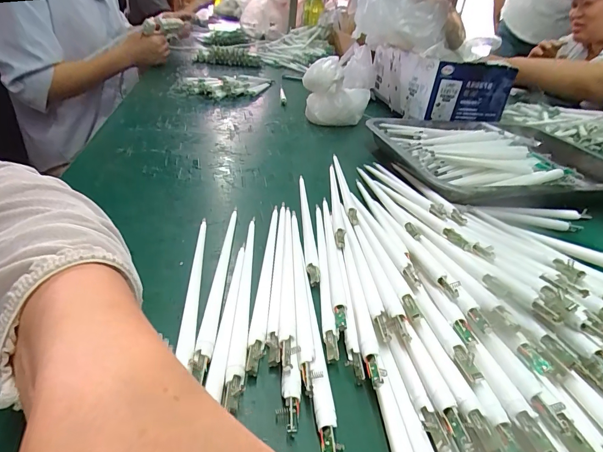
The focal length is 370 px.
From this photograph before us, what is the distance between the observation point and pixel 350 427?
21.2 centimetres

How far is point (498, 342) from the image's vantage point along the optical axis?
225 millimetres

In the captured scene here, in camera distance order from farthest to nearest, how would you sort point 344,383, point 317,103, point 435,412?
point 317,103 → point 344,383 → point 435,412

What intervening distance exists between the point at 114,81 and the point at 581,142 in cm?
111.6

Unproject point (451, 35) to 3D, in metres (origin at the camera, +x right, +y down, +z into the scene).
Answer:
(0.288, -0.366, 0.710)

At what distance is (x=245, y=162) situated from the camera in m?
0.500

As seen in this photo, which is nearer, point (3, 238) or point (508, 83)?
point (3, 238)

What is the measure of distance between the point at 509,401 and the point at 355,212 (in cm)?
22.4

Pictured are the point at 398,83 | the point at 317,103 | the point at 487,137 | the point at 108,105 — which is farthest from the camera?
the point at 108,105

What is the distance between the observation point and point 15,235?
179 millimetres

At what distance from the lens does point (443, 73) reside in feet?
2.080

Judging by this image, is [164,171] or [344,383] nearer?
[344,383]

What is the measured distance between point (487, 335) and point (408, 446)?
0.083m

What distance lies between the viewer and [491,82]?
0.653 m

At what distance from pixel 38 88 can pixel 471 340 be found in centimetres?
93.7

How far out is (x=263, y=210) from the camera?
0.392 m

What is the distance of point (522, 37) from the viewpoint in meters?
2.277

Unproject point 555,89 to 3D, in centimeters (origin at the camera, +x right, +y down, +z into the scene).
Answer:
(70.9, -38.3, 103.5)

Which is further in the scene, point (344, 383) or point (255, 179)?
point (255, 179)

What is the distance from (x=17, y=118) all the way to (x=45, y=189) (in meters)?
0.943

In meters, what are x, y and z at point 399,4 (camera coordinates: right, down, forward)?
(0.183, -0.416, 0.694)

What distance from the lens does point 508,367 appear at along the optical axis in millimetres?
212

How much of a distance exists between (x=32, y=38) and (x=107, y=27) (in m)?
0.192
